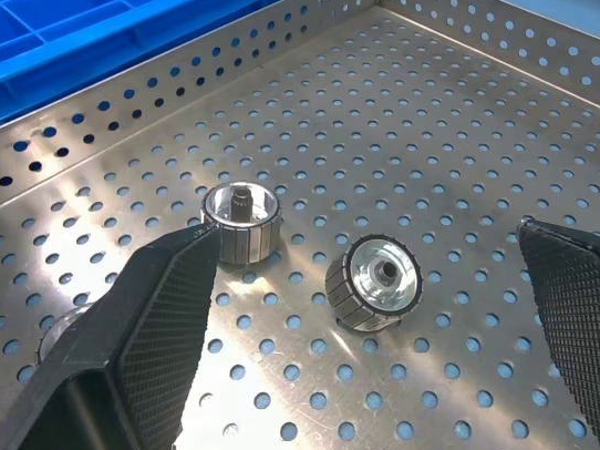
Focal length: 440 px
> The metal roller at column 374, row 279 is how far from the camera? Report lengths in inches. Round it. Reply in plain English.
The metal roller at column 374, row 279 sits 7 in from the camera.
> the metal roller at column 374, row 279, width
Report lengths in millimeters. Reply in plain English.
The metal roller at column 374, row 279 has a width of 45 mm.
